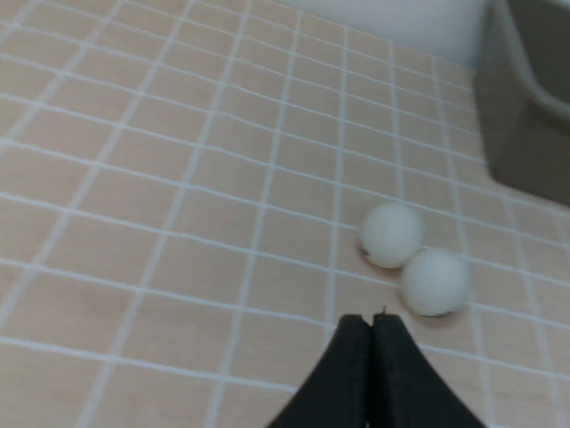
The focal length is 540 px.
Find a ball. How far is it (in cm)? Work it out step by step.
Location: (392, 232)
Edge pixels: (381, 266), (401, 204)
Span in pixels = sqrt((401 - 381)^2 + (266 - 204)^2) = 65 px
Actual span ≈ 3.8 cm
Depth = focal length * actual span / span in pixels = 540 * 3.8 / 65 = 31.6 cm
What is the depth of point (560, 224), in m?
0.433
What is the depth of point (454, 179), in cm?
41.9
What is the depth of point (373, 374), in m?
0.094
